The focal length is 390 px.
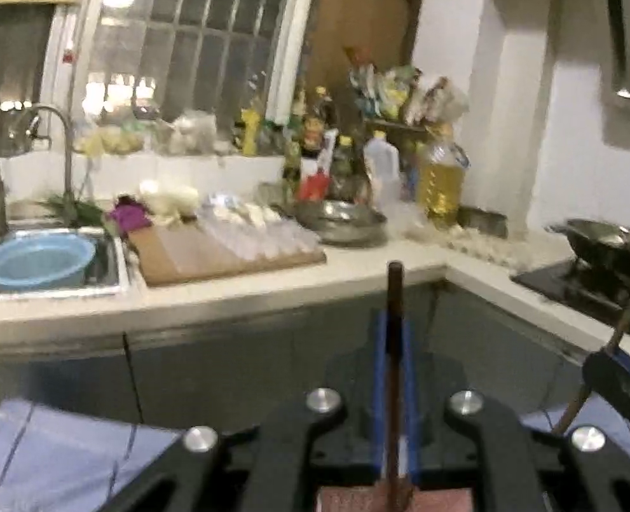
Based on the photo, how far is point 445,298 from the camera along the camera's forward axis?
3.204ft

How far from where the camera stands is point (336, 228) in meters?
0.97

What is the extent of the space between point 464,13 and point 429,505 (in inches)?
55.61

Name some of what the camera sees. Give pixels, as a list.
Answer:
- dark chopstick (394, 341)
- blue checked cloth (54, 481)

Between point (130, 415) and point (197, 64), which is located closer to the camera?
point (130, 415)

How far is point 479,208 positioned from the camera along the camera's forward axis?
1.24m

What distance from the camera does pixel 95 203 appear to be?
0.91m

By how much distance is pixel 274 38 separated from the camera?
1.21m

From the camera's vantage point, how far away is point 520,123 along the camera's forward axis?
3.777ft

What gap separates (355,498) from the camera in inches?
13.28

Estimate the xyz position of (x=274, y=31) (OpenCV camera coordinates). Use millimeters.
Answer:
(-171, -772, 1211)

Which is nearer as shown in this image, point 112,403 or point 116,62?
point 112,403

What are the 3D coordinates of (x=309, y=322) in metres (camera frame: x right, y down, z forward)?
(-0.013, 0.132, 0.781)

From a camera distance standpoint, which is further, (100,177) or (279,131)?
(279,131)

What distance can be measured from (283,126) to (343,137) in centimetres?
21.1

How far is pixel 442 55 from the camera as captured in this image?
121.8 cm

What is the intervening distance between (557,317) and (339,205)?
0.66 meters

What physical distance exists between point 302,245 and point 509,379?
1.891ft
